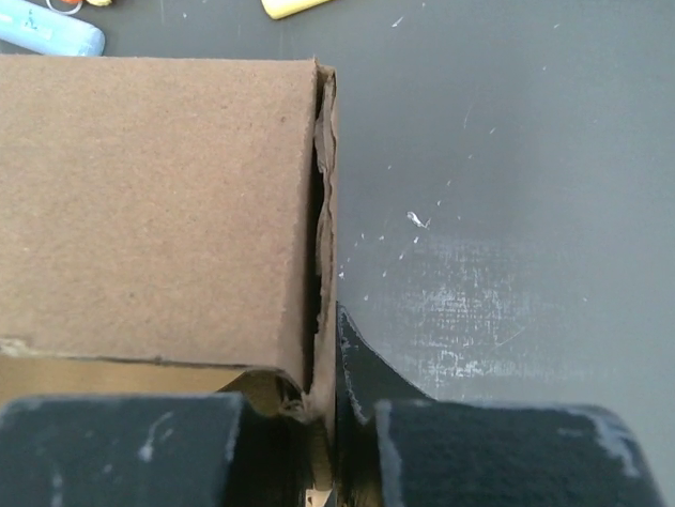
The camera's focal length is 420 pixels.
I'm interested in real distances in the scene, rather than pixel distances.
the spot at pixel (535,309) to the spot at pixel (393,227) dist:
9cm
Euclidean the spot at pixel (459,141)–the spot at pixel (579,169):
6cm
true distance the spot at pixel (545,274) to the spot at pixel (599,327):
4cm
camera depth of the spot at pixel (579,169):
22cm
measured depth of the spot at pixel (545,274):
22cm
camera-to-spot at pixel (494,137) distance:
22cm
